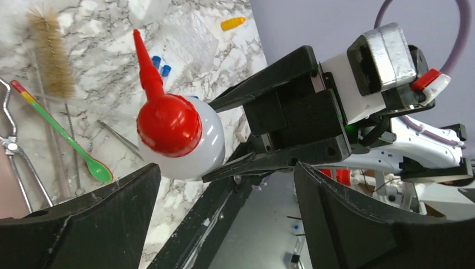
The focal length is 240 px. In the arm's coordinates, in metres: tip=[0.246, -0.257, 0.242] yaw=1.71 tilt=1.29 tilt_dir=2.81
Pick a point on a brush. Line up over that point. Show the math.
Brush: at (53, 64)
Going straight down, the gripper lands at: (61, 171)
Offset right in the image ≈ -0.027 m
Offset up in the image ≈ 0.111 m
Image right, in the arm's axes = (cos(yaw), sin(yaw)) = (cos(1.71), sin(1.71)) = (-0.139, 0.990)
Image up, in the arm's axes = (-sin(yaw), cos(yaw)) = (-0.990, -0.139)
Move = offset right × image right + offset up × image up = -0.027 × (-0.139, 0.990) + 0.111 × (-0.990, -0.139) = (-0.106, -0.042) m
Target = tip + move = (0.246, -0.257) + (-0.106, -0.042) = (0.140, -0.299) m
Length of the move = √((-0.106)² + (-0.042)²) = 0.114 m
Lined up before moving (within 0.02 m)? 0.114 ≥ 0.02, so no
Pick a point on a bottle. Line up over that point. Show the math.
Bottle: at (180, 131)
Going straight down, the gripper lands at: (61, 171)
Offset right in the image ≈ -0.040 m, ignoring height (the point only appears right of the landing spot because of the viewpoint)
Offset up in the image ≈ 0.016 m
Image right, in the arm's axes = (cos(yaw), sin(yaw)) = (cos(1.71), sin(1.71)) = (-0.139, 0.990)
Image up, in the arm's axes = (-sin(yaw), cos(yaw)) = (-0.990, -0.139)
Move = offset right × image right + offset up × image up = -0.040 × (-0.139, 0.990) + 0.016 × (-0.990, -0.139) = (-0.010, -0.042) m
Target = tip + move = (0.246, -0.257) + (-0.010, -0.042) = (0.236, -0.299) m
Length of the move = √((-0.010)² + (-0.042)²) = 0.043 m
Lined up before moving (within 0.02 m)? 0.043 ≥ 0.02, so no
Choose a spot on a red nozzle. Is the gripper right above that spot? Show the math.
Red nozzle: at (150, 79)
Going straight down, the gripper lands at: (61, 171)
Offset right in the image ≈ -0.048 m, ignoring height (the point only appears right of the landing spot because of the viewpoint)
Offset up in the image ≈ 0.043 m
Image right, in the arm's axes = (cos(yaw), sin(yaw)) = (cos(1.71), sin(1.71)) = (-0.139, 0.990)
Image up, in the arm's axes = (-sin(yaw), cos(yaw)) = (-0.990, -0.139)
Move = offset right × image right + offset up × image up = -0.048 × (-0.139, 0.990) + 0.043 × (-0.990, -0.139) = (-0.036, -0.053) m
Target = tip + move = (0.246, -0.257) + (-0.036, -0.053) = (0.210, -0.310) m
Length of the move = √((-0.036)² + (-0.053)²) = 0.064 m
Lined up (within 0.02 m)? 0.064 ≥ 0.02, so no
